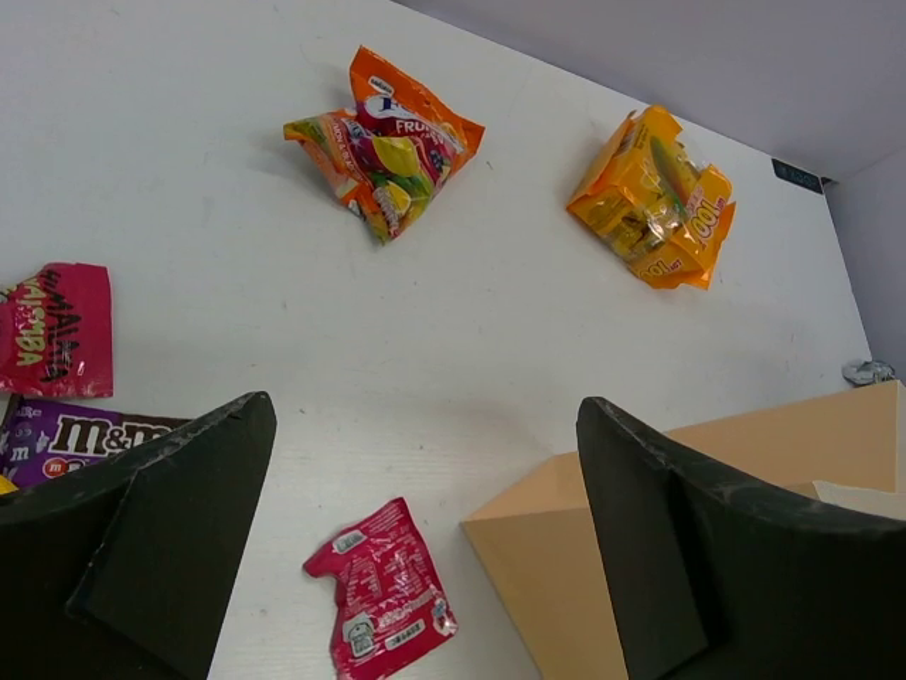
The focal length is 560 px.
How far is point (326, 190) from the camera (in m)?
0.465
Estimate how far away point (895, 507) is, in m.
0.211
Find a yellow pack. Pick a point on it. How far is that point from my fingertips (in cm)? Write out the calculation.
Where the fingertips would meet: at (422, 408), depth ≈ 14.9 cm
Yellow pack: at (661, 208), depth ≈ 54.9 cm
Ahead = object depth - fingertip depth = 54.9 - 14.9 = 40.0 cm
Right of the fingertips ≈ 22.3 cm
Down from the fingertips ≈ -15.2 cm
Distance = √(ahead² + right² + down²) = √(40.0² + 22.3² + (-15.2)²) = 48.3 cm
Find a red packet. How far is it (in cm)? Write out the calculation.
Position in the image: (394, 615)
Opposite edges: (338, 609), (435, 570)
Size in pixels = √((435 - 338)² + (609 - 570)²) = 105 px
Actual size ≈ 7.3 cm
Distance from the camera = focal length · actual size / size in pixels = 560 · 7.3 / 105 = 38.9 cm
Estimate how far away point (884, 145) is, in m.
0.792
